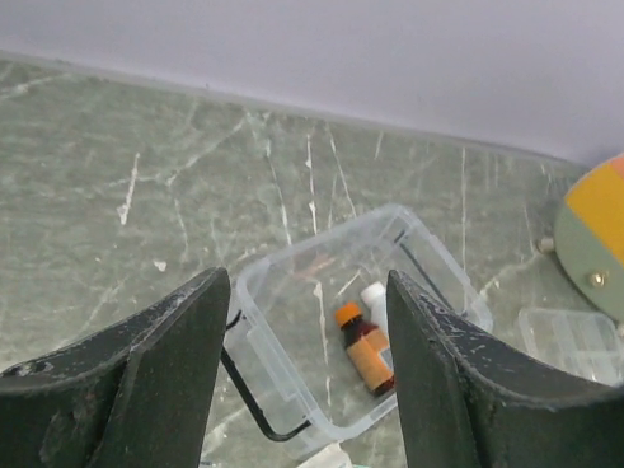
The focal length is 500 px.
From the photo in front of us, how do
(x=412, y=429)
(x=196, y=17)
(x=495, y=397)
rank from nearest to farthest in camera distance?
(x=495, y=397), (x=412, y=429), (x=196, y=17)

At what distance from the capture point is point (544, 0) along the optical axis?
2.050 feet

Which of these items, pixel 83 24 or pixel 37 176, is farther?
pixel 83 24

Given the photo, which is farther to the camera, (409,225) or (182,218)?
(182,218)

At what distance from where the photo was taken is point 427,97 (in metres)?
0.757

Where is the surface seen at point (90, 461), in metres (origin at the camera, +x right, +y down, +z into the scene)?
(-0.029, 0.030, 0.066)

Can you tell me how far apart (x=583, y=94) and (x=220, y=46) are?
1.853 ft

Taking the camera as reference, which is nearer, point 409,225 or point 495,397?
point 495,397

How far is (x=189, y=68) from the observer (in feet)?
2.260

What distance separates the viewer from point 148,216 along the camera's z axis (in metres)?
0.568

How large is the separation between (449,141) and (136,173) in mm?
493

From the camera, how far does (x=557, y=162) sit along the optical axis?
879 millimetres

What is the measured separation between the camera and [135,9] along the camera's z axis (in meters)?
0.611

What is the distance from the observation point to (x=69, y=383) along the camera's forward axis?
0.066 metres

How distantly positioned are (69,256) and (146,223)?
0.087 meters

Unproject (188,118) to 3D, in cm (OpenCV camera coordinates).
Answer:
(-16.4, -15.3, 66.4)

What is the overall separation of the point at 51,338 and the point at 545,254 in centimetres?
65.5

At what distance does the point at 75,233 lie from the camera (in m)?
0.531

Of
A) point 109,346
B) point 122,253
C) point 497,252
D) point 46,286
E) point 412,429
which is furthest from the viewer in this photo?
point 497,252

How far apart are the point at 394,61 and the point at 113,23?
376mm

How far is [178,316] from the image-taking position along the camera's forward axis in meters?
0.105

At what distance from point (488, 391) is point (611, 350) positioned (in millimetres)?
716

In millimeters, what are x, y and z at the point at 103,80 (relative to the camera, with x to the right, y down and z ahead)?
(-274, -202, 655)
